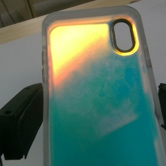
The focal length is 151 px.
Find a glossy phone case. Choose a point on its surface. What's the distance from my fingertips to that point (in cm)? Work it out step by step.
Where the fingertips would meet: at (98, 93), depth ≈ 11.4 cm
Glossy phone case: at (101, 103), depth ≈ 8.5 cm
Ahead = object depth − fingertip depth = 8.5 − 11.4 = -2.9 cm
Right of the fingertips ≈ -0.1 cm
Down from the fingertips ≈ 0.4 cm
Total distance = √(ahead² + right² + down²) = √((-2.9)² + (-0.1)² + 0.4²) = 2.9 cm
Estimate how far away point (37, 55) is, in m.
0.259
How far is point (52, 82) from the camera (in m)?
0.088
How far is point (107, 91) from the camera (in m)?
0.086
